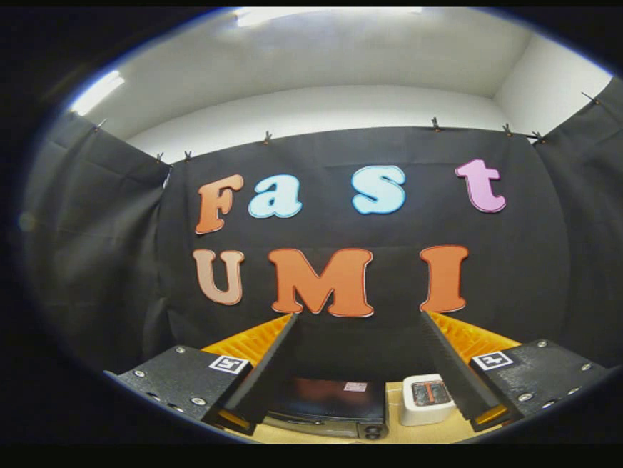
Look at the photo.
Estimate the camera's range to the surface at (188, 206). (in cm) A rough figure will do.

101

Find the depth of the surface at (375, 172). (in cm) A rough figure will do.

74

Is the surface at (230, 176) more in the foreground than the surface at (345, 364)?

no

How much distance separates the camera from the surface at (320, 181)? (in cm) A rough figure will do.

80

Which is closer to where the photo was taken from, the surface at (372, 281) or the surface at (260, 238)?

surface at (372, 281)

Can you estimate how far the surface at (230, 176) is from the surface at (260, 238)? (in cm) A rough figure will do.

37

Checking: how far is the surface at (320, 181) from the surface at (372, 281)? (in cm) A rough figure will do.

43

